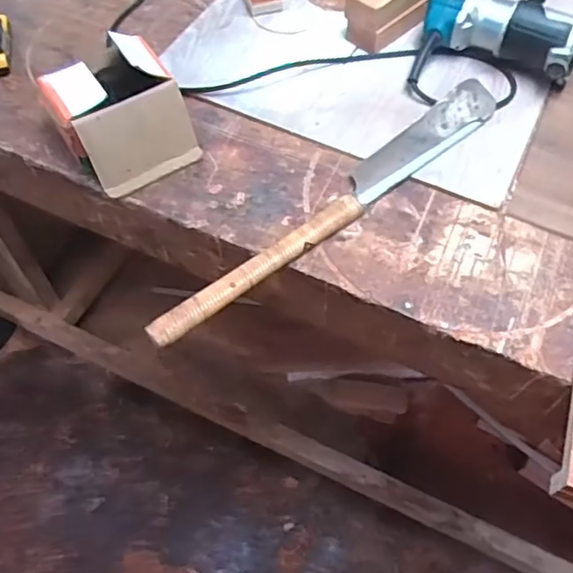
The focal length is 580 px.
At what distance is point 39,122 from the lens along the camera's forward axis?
2.375 feet

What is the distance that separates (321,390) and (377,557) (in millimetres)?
369

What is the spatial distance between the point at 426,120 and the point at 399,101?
0.052m

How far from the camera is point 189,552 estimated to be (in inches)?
47.17

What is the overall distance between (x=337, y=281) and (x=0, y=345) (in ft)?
3.488

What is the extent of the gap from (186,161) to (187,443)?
30.96 inches

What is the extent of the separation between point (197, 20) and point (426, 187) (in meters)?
0.422

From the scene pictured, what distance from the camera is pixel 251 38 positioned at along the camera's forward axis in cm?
80.5

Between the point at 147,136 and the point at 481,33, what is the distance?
448 millimetres

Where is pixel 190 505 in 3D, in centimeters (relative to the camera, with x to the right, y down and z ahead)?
(-20.2, 46.3, 123.3)

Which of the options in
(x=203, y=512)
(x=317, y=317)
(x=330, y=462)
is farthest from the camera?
(x=203, y=512)

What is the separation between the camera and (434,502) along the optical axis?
3.511ft

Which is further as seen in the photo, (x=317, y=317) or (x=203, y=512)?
(x=203, y=512)

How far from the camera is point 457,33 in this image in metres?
0.758

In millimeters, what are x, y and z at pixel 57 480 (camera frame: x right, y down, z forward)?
(-493, 418, 1258)

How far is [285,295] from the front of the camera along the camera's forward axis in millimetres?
654

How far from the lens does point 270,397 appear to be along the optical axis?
1351 millimetres

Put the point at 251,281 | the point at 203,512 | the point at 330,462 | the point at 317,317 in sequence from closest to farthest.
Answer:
1. the point at 251,281
2. the point at 317,317
3. the point at 330,462
4. the point at 203,512

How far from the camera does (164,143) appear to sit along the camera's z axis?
67.1 cm

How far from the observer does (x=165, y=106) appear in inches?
25.81

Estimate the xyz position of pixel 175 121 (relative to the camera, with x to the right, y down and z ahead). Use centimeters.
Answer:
(-12.7, -18.9, 66.9)

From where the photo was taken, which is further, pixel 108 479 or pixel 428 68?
pixel 108 479

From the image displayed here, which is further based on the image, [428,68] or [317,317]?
[428,68]
